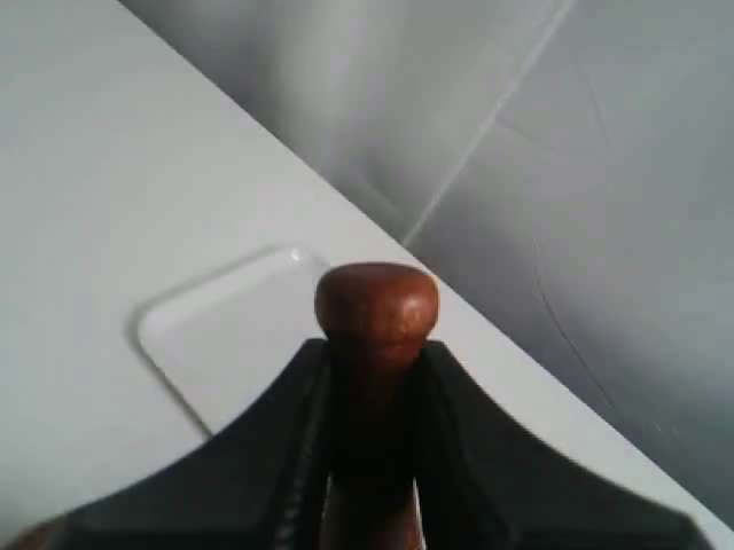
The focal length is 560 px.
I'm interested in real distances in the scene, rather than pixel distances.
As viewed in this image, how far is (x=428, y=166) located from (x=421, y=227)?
83 mm

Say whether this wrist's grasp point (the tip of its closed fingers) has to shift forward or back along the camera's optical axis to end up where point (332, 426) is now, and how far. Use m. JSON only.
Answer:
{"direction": "back", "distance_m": 0.039}

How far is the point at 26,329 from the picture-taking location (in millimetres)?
410

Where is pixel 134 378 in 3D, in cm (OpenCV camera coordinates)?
(-16.8, 9.2, 41.3)

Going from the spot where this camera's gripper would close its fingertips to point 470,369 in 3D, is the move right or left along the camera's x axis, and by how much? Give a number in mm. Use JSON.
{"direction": "right", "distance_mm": 98}

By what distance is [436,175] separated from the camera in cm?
69.1

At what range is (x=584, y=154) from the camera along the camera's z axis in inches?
23.07

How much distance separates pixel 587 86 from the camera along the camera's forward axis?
1.839ft

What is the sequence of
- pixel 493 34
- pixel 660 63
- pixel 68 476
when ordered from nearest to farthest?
pixel 68 476 → pixel 660 63 → pixel 493 34

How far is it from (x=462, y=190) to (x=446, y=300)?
0.152 meters

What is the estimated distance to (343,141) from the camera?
74.9 cm

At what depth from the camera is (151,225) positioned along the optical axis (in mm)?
523

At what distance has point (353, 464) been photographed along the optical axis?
6.9 cm

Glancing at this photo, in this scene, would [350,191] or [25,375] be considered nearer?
[25,375]

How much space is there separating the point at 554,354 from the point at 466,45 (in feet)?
1.215

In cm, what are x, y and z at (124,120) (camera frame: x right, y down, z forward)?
(-26.1, -14.2, 61.5)

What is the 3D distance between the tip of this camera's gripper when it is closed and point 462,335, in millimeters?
464

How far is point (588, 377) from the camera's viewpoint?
66.3 centimetres

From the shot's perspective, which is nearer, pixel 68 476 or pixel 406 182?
pixel 68 476

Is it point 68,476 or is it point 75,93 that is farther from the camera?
point 75,93

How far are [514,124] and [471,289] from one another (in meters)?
0.217

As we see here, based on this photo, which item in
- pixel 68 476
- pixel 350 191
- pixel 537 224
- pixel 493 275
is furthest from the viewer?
pixel 350 191

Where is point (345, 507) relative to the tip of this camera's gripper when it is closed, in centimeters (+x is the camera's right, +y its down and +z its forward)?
(-0.4, -0.8, -6.3)

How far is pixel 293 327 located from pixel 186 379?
4.15 inches

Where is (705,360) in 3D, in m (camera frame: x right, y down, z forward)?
(0.346, 0.110, 0.582)

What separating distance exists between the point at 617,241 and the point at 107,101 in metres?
0.570

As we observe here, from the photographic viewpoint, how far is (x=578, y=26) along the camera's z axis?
0.543 meters
